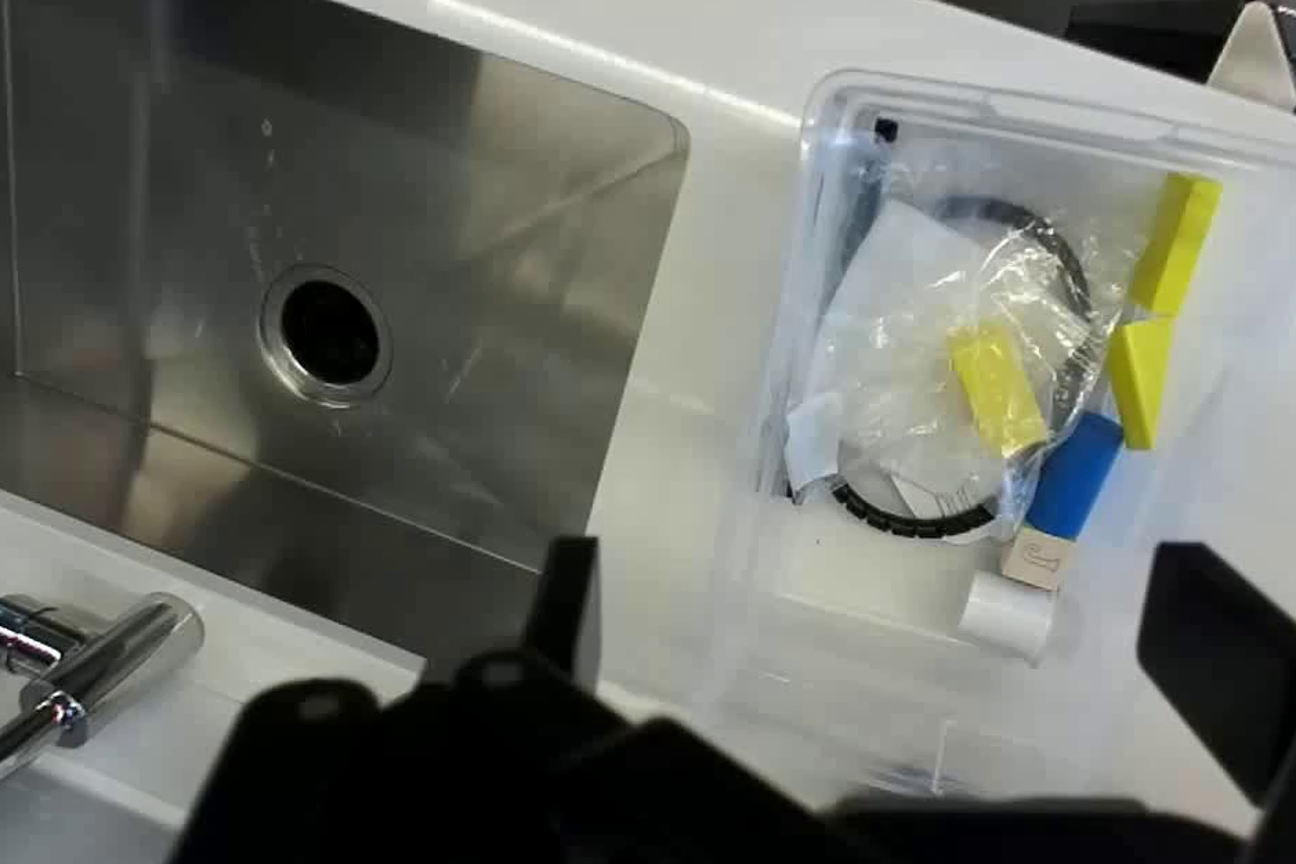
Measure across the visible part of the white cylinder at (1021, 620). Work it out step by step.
Real size: about 4.6 cm
Edges: (966, 601), (1052, 631)
Size in the image = sqrt((1052 - 966)^2 + (631 - 601)^2) = 91 px
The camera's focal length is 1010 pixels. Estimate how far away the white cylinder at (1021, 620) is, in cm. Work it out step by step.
Depth = focal length * real size / size in the image = 1010 * 4.6 / 91 = 51.1 cm
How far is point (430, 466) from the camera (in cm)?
84.5
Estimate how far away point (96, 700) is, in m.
0.661
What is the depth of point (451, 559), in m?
0.859
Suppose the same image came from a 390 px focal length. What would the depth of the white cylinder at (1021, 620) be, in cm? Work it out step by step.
Depth = focal length * real size / size in the image = 390 * 4.6 / 91 = 19.7 cm
